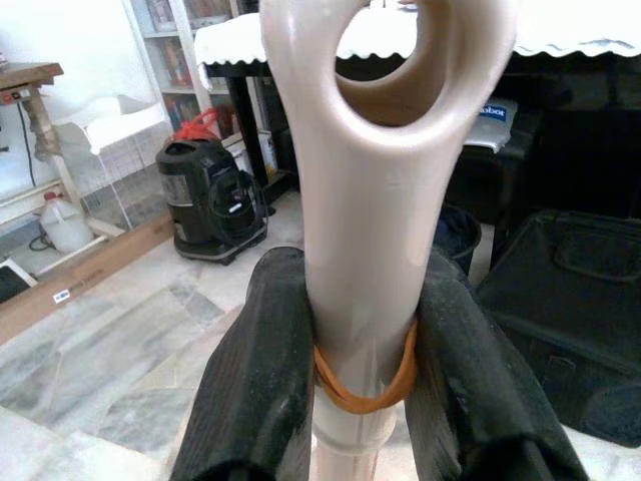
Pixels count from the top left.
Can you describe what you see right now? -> My two dark gripper fingers are around a cream plastic handle with a hole at the top, in a room with a marble-look floor, a black machine, shelves and a table with a white cloth.
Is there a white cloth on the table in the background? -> Yes, there is.
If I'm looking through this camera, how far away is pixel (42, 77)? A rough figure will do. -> around 131cm
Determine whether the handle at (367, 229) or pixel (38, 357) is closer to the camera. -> the handle at (367, 229)
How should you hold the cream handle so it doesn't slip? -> I should grip its smooth shaft firmly and evenly between both fingers, keeping it upright as I move.
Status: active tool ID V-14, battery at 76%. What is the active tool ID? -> The active tool ID is V-14.
